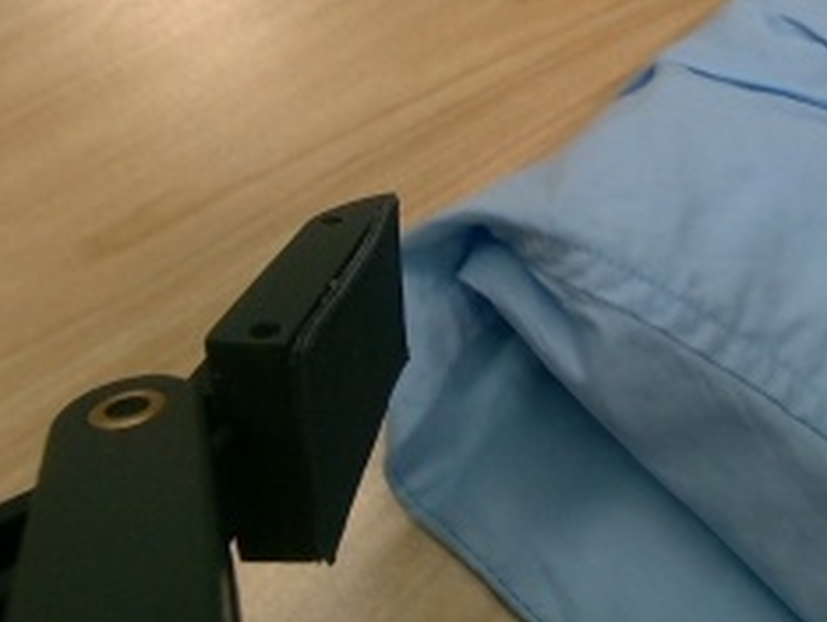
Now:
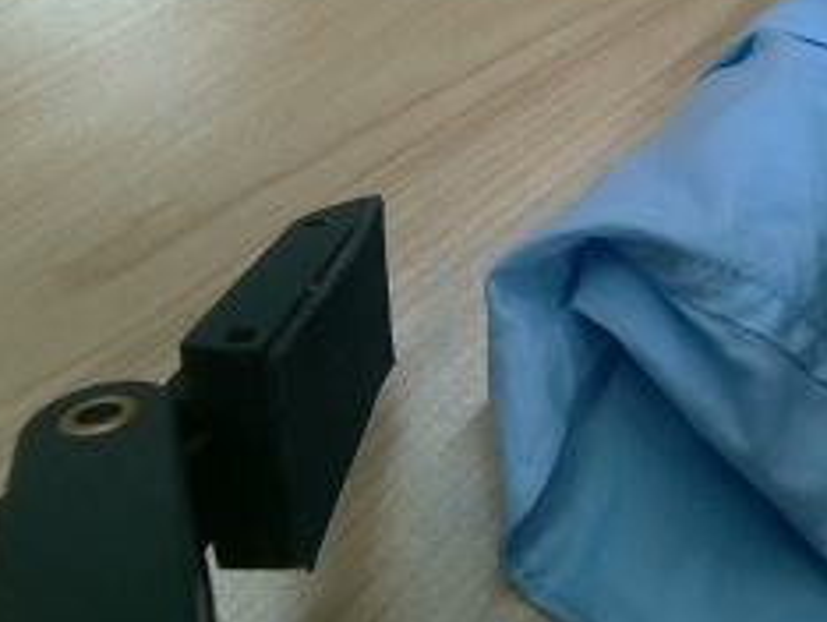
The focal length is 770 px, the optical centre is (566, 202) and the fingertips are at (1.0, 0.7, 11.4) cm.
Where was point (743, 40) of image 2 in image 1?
[646, 71]
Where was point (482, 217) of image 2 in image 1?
[416, 215]
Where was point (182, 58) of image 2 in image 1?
[192, 77]
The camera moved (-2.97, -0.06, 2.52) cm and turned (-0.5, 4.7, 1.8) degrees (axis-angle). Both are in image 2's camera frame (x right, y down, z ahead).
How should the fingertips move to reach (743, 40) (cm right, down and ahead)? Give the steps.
Match in image 1: (646, 71)
Lens distortion: small
Corrected for the turn = (646, 71) rotated by (0.5, -4.7, -1.8) degrees = (578, 63)
Disparity in x = 578 - 743 = -165 px
Pixels from centre = 578 - 566 = 12 px
Depth = (focal length * move right - pixels from centre * move ahead) / disparity = (770 * (-2.97) - 12 * 2.52) / (-165) = (-2286.9 - 30.24) / (-165) = -2317.14 / (-165) = 14.0 cm
Right of the camera = (x - centre x) * depth / focal length = (743 - 566) * 14.0 / 770 = 3.2 cm
Down from the camera = (y - centre y) * depth / focal length = (40 - 202) * 14.0 / 770 = -2.9 cm
Offset = (right, down, depth) - fingertips = (3.2, -2.9, 14.0) - (1.0, 0.7, 11.4) = (2.2, -3.6, 2.6) cm
If I closed now, would that point be between the fingertips? no
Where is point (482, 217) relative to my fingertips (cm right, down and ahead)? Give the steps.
Match in image 1: (416, 215)
Lens distortion: small
Corrected for the turn = (416, 215) rotated by (0.5, -4.7, -1.8) degrees = (350, 214)
Disparity in x = 350 - 482 = -132 px
Pixels from centre = 350 - 566 = -216 px
Depth = (focal length * move right - pixels from centre * move ahead) / disparity = (770 * (-2.97) - (-216) * 2.52) / (-132) = (-2286.9 - (-544.32)) / (-132) = -1742.58 / (-132) = 13.2 cm
Right of the camera = (x - centre x) * depth / focal length = (482 - 566) * 13.2 / 770 = -1.4 cm
Down from the camera = (y - centre y) * depth / focal length = (217 - 202) * 13.2 / 770 = 0.3 cm
Offset = (right, down, depth) - fingertips = (-1.4, 0.3, 13.2) - (1.0, 0.7, 11.4) = (-2.4, -0.4, 1.8) cm
If I closed now, would that point be between the fingertips? no
